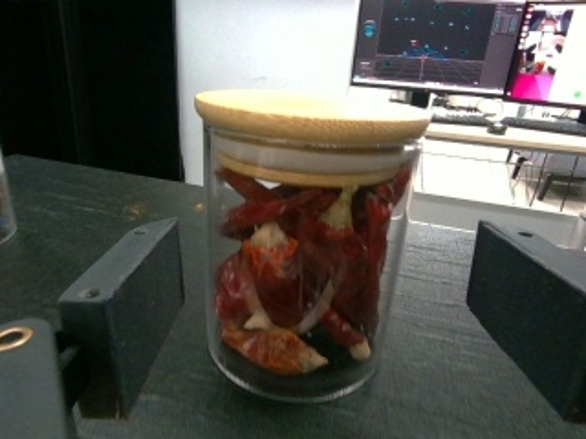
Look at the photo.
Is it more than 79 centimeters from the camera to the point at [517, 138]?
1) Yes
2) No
1) Yes
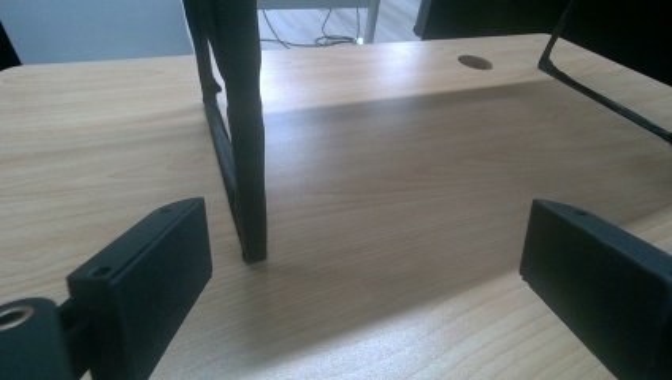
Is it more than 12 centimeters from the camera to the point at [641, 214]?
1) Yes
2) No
1) Yes
